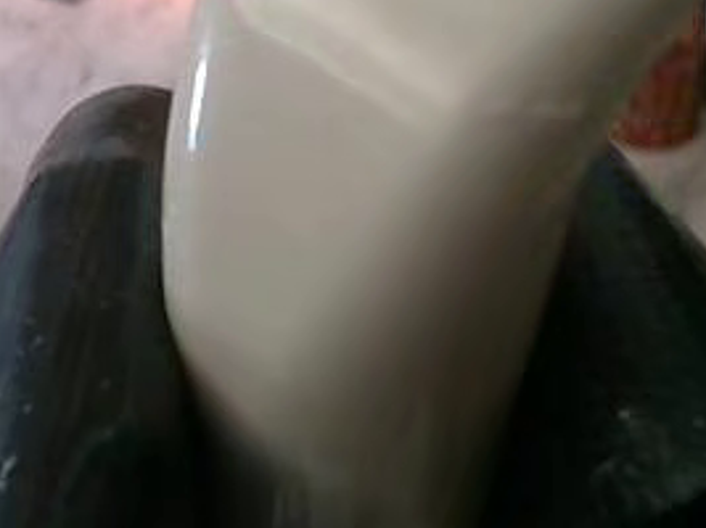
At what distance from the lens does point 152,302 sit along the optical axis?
0.064 m

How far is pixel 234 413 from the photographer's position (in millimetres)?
62

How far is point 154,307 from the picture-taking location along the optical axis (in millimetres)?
64

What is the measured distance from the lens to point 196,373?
63mm

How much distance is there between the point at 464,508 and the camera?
0.224ft

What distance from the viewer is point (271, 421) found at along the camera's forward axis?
0.202 ft

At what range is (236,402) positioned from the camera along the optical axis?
62mm

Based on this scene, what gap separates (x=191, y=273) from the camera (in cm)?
6.1
